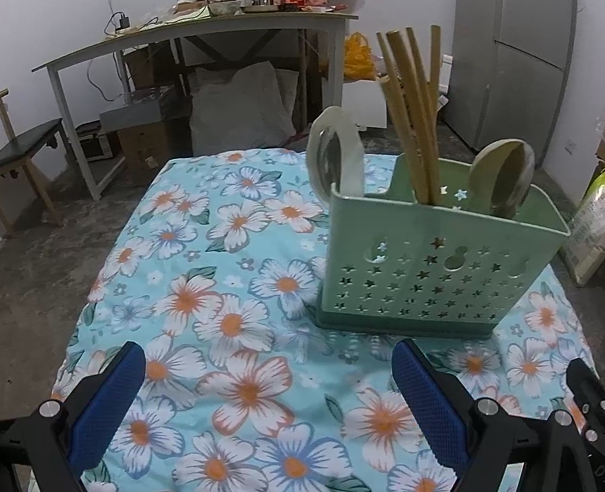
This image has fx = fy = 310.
**Question:** Point to the cluttered desk, then give the depth in mm. (Use 'unknown' if it's out of view.)
**Answer:** (187, 34), 749 mm

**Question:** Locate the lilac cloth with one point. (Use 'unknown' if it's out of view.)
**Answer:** unknown

